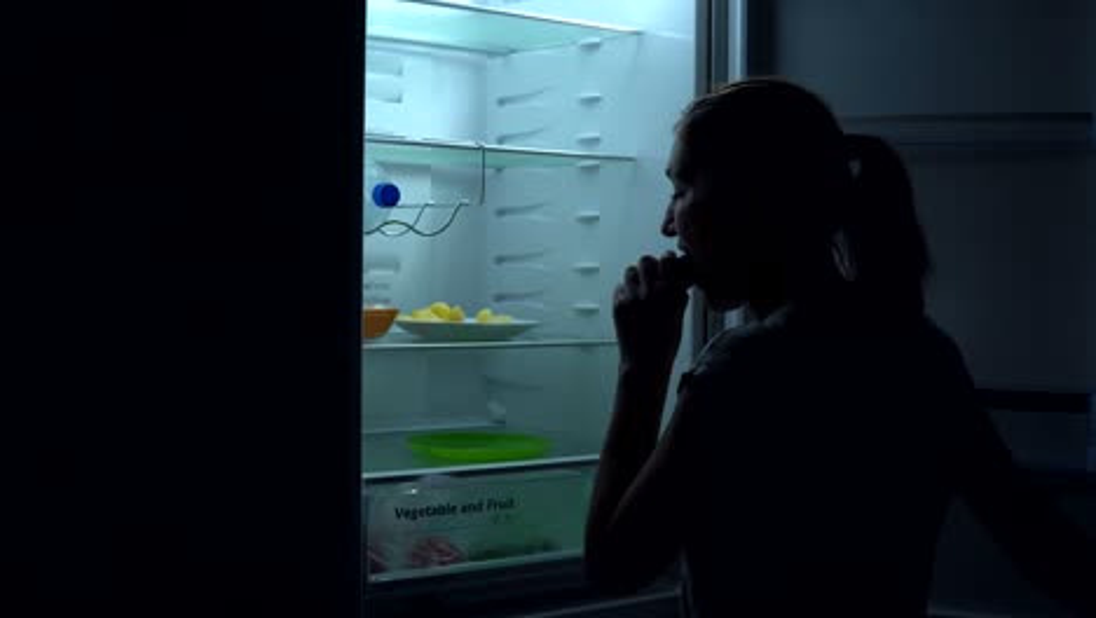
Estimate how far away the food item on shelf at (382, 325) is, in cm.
202.7
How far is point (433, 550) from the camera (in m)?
1.846
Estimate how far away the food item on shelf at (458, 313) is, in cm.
214.3
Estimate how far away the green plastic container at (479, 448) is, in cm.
212.7
